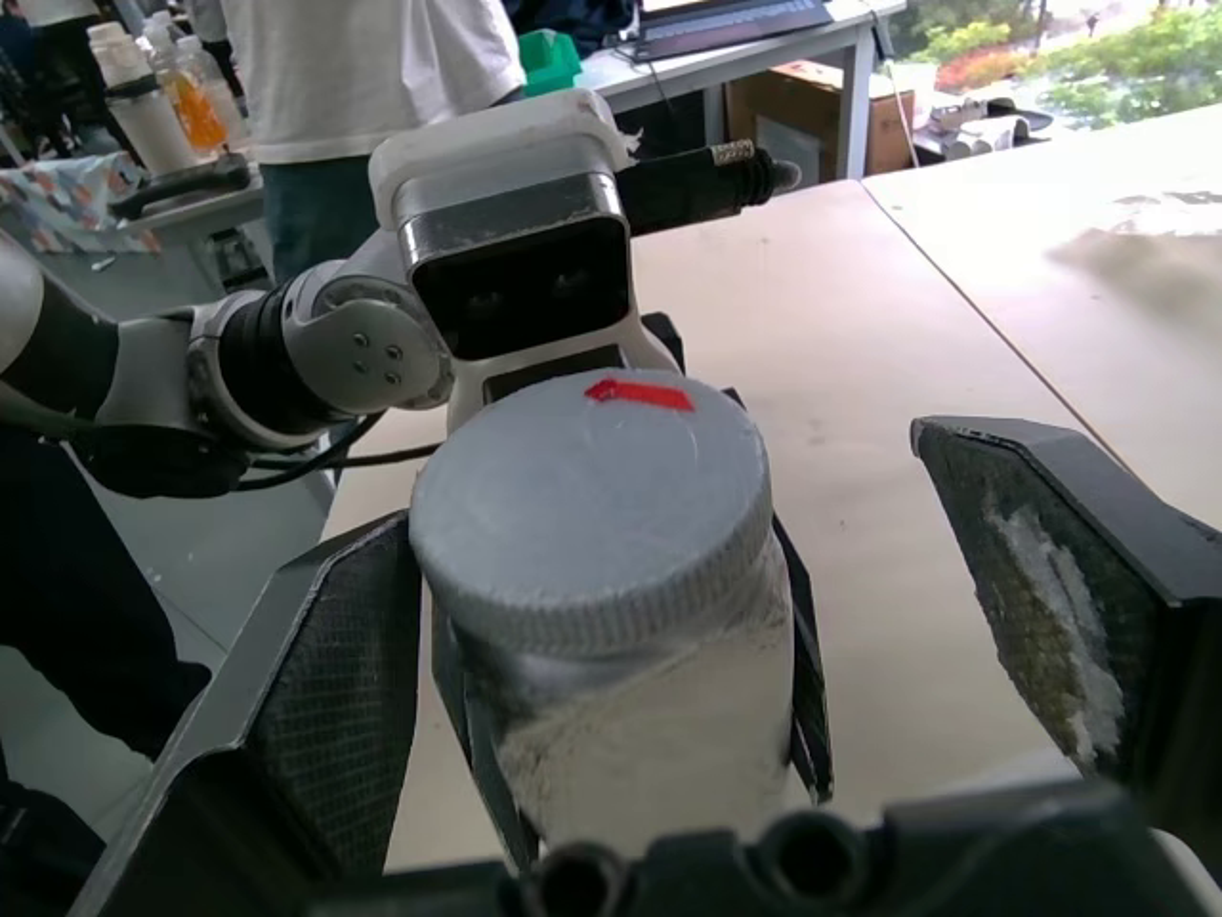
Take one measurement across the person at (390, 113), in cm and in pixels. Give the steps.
Real size ≈ 34.9 cm
Endpoints: (252, 141), (524, 86)
Size in the image = sqrt((524 - 252)^2 + (141 - 86)^2) = 278 px
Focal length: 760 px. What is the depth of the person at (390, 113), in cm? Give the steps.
Depth = focal length * real size / size in the image = 760 * 34.9 / 278 = 95.4 cm
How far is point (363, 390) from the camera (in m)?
0.263
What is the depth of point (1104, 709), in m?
0.066
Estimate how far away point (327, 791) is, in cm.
6.7
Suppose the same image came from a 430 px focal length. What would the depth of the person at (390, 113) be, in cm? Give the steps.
Depth = focal length * real size / size in the image = 430 * 34.9 / 278 = 54.0 cm
